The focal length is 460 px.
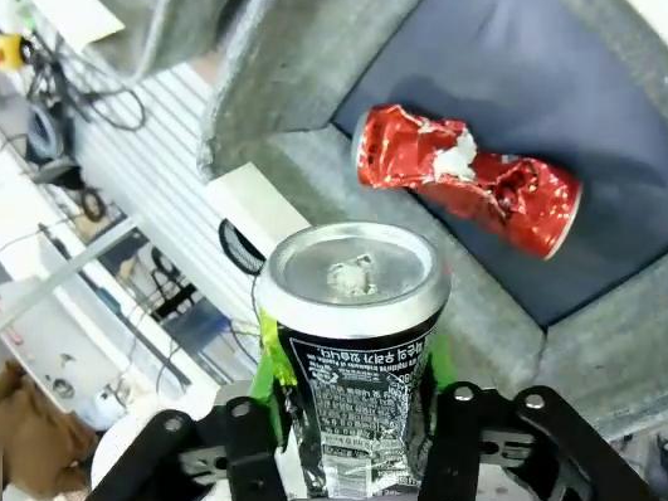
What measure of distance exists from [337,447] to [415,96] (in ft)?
0.65

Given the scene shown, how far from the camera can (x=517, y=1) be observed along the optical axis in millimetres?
183

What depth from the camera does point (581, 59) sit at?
0.597ft

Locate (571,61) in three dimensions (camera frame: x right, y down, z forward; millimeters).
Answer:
(113, -89, 185)

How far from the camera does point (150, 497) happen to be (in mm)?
84

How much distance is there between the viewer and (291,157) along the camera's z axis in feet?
0.87

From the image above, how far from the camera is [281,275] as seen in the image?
120mm

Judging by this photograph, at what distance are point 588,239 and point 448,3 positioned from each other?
151 millimetres

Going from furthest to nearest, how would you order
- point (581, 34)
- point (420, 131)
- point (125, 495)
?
point (420, 131) → point (581, 34) → point (125, 495)

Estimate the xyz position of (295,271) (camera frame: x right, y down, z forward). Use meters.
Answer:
(-0.010, 0.006, 0.123)

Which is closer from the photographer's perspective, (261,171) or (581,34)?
(581,34)

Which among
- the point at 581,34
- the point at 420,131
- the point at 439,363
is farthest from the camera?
the point at 420,131

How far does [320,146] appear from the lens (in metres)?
0.28

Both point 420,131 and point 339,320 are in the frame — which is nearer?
point 339,320

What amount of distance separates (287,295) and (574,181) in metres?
0.18

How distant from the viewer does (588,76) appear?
18.8 cm

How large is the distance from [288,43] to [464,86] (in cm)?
9.5

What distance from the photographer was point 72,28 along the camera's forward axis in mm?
268

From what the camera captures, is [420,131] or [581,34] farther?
[420,131]

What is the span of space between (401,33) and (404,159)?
0.234ft

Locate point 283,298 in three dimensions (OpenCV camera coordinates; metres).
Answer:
(-0.012, 0.012, 0.110)

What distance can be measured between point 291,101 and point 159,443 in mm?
205

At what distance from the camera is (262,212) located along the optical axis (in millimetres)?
237
